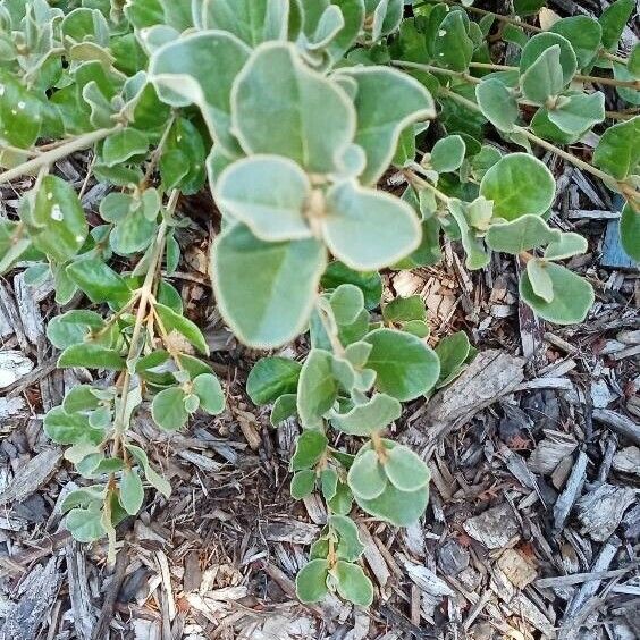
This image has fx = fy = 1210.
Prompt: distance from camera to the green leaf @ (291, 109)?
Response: 35.2 centimeters.

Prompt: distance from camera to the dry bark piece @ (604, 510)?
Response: 62.3 centimeters.

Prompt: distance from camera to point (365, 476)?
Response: 44.6 centimeters.

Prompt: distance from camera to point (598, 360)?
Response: 63.9 centimeters.

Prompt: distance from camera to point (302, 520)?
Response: 62.1 centimeters.

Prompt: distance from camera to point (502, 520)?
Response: 62.7 centimeters.

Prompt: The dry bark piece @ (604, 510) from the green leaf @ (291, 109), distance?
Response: 35.0 centimeters.

